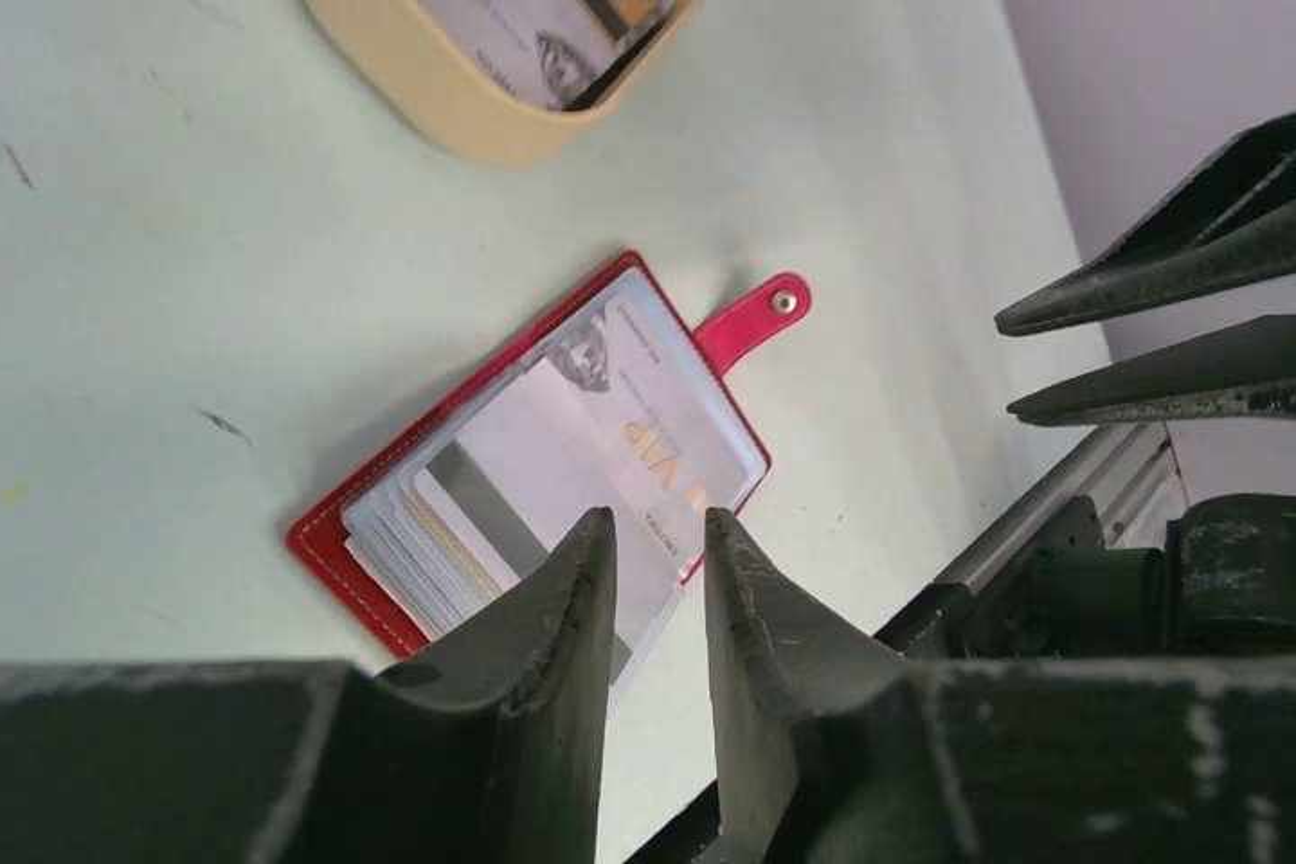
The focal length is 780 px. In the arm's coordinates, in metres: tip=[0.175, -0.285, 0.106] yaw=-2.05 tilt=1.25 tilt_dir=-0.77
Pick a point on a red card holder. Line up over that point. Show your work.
Red card holder: at (738, 328)
Going straight down, the gripper lands at: (472, 558)
Error right in the image ≈ 0.117 m
Error up in the image ≈ 0.102 m
Image right, in the arm's axes = (cos(yaw), sin(yaw)) = (cos(-2.05), sin(-2.05)) = (-0.461, -0.887)
Image up, in the arm's axes = (-sin(yaw), cos(yaw)) = (0.887, -0.461)
Move = error right · image right + error up · image up = 0.117 · (-0.461, -0.887) + 0.102 · (0.887, -0.461) = (0.037, -0.151) m
Goal = tip + move = (0.175, -0.285) + (0.037, -0.151) = (0.212, -0.436) m
Distance to move = √(0.037² + (-0.151)²) = 0.155 m
Already lined up (within 0.02 m)? 0.155 ≥ 0.02, so no
